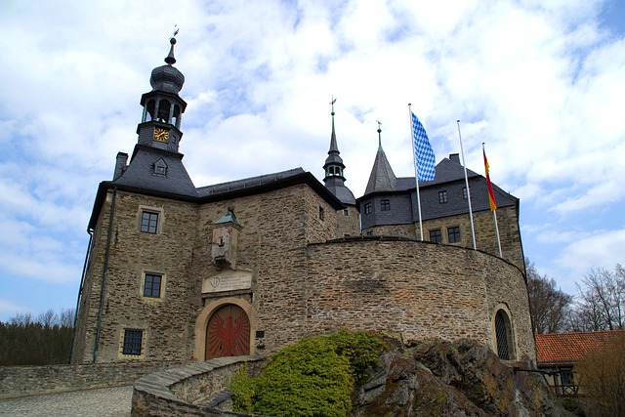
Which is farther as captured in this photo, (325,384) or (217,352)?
(217,352)

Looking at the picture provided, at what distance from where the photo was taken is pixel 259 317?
15.8 meters

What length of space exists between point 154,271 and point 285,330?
17.5 ft

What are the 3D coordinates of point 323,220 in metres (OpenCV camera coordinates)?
(0.41, 0.43, 18.02)

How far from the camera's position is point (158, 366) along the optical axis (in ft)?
47.7

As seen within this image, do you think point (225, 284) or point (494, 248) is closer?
point (225, 284)

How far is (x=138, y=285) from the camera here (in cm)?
1691

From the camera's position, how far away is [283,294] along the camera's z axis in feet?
51.8

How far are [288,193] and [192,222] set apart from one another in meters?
4.12

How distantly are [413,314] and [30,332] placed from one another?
29258 mm

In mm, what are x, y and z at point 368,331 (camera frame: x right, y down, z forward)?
(1668, 3654, 14719)

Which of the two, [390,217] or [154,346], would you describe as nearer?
[154,346]

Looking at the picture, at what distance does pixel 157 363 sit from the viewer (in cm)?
1452

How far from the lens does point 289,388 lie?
12.0 m

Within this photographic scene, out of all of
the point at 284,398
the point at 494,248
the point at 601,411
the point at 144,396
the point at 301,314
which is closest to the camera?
the point at 144,396

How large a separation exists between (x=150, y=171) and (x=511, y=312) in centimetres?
1479

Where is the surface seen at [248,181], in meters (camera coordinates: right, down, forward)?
(-2.80, -1.20, 21.67)

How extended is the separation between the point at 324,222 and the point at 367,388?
690 centimetres

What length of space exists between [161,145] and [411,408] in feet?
48.6

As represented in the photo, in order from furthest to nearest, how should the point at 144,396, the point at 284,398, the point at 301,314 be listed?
the point at 301,314, the point at 284,398, the point at 144,396

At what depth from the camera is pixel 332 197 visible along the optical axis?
18547 millimetres

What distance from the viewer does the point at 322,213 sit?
18.0 metres

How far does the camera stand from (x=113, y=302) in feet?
53.6
